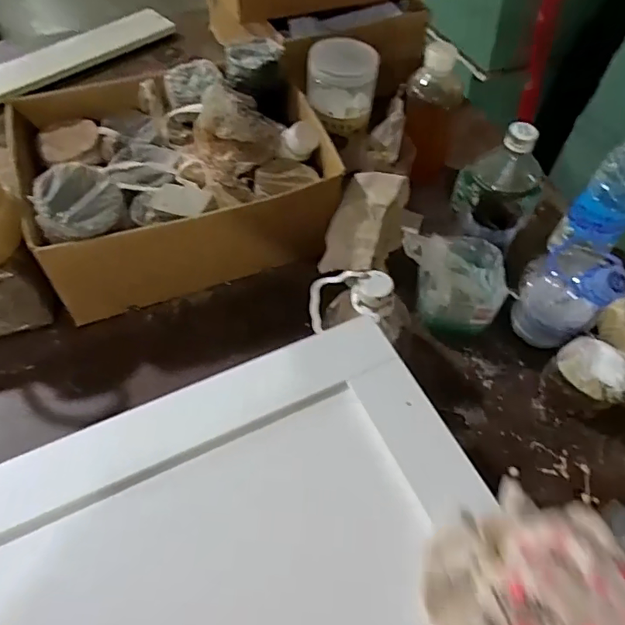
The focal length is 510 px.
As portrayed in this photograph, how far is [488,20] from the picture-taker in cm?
113.1

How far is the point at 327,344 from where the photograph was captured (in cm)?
38.1

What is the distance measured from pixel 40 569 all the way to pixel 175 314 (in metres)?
0.292

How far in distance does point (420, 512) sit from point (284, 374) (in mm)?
131

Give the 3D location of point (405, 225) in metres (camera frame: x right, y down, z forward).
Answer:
(0.118, -0.111, 0.641)

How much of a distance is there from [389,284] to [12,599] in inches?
13.46

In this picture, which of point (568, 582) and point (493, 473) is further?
point (493, 473)

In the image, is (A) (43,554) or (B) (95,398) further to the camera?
(B) (95,398)

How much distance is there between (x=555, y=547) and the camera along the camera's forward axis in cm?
26.9

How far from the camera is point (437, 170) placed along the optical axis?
66.3 centimetres

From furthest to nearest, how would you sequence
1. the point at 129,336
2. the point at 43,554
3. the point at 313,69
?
the point at 313,69, the point at 129,336, the point at 43,554

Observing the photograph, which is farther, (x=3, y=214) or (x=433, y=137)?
(x=433, y=137)

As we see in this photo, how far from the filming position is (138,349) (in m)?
0.530

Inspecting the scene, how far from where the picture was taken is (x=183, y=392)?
14.11 inches

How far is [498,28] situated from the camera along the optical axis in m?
1.134

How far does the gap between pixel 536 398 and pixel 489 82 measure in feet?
3.151

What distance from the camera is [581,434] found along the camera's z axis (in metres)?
0.494

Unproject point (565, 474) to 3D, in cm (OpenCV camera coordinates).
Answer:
(23.8, 15.2, 47.5)

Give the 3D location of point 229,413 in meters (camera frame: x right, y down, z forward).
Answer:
(-0.059, 0.072, 0.360)

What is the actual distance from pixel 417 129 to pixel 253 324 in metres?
0.343

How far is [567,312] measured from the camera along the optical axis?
50.6 cm

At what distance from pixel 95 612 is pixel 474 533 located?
0.751 ft

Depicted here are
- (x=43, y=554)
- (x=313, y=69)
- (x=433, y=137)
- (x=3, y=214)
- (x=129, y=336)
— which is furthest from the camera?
(x=433, y=137)
